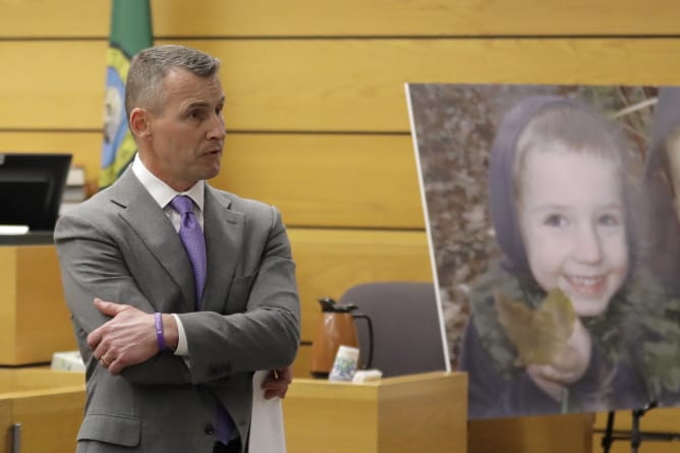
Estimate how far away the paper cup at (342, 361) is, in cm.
698.4
